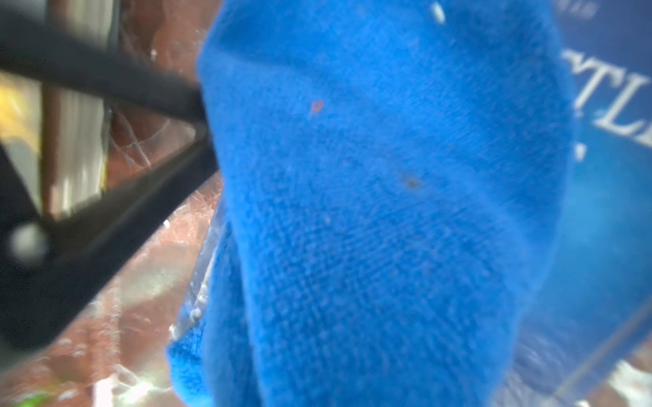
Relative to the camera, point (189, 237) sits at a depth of 12 cm.
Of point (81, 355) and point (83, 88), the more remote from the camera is point (81, 355).
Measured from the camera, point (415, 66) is 7 cm away.
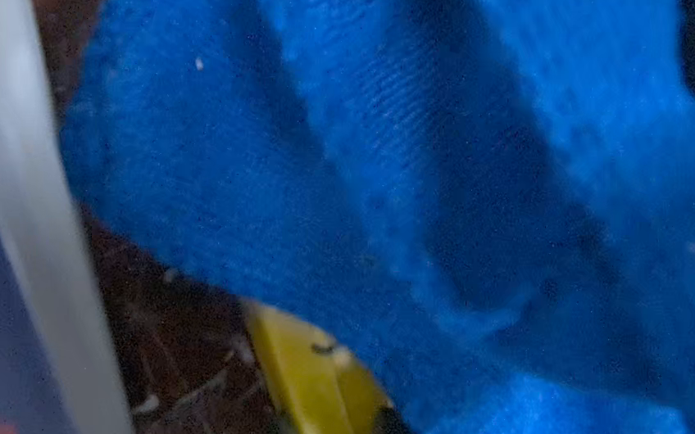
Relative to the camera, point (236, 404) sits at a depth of 10 cm.
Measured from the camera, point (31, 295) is 8 cm away.
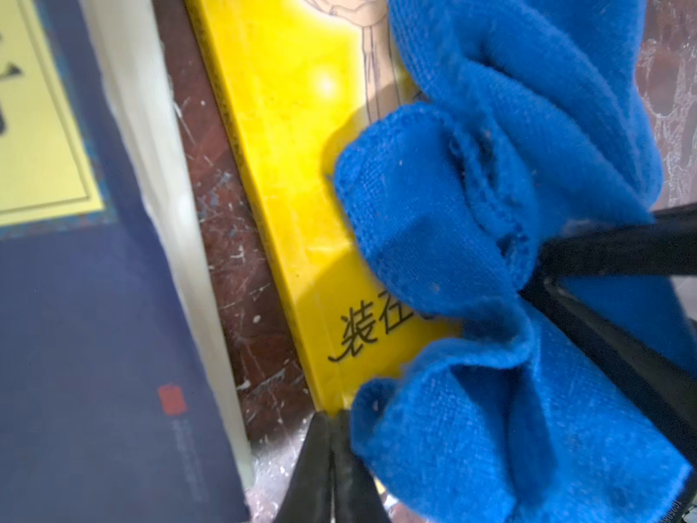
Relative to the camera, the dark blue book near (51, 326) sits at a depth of 6 cm.
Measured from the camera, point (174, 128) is 7 cm away.
